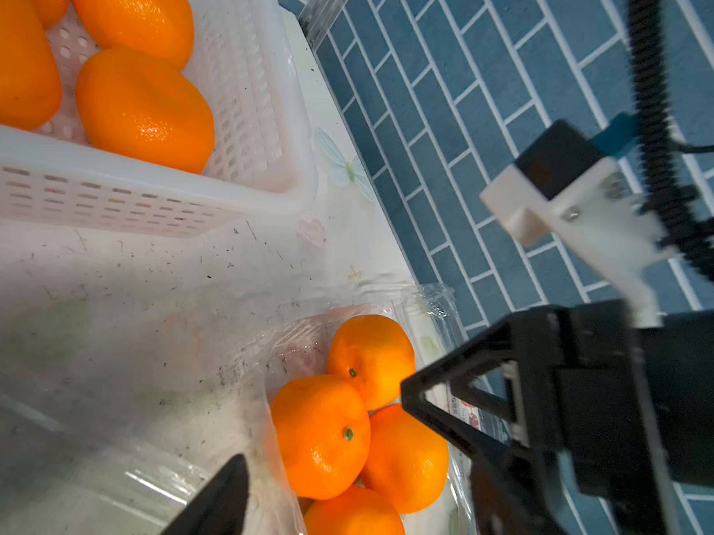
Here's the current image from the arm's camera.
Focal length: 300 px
How far are you from the white basket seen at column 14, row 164? Measure from the fingertips.
approximately 15.0 cm
Up or down in the image to point at the orange seen at column 144, row 114?
up
If the gripper moves 20 cm in the direction it points, is it still short of the orange seen at column 144, row 114, or not? Answer yes or no.
no
Tell me the sideways offset of the orange seen at column 144, row 114 relative to the end effector.
12.6 cm left
